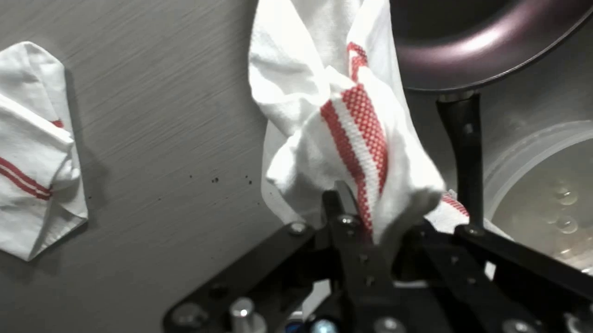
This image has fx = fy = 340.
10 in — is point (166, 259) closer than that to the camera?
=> no
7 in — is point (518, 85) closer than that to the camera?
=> no
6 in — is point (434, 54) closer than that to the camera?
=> no
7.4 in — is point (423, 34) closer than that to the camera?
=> no
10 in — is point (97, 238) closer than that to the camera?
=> no
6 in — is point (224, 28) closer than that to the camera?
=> no
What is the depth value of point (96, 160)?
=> 15.9 in
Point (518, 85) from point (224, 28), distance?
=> 13.2 in
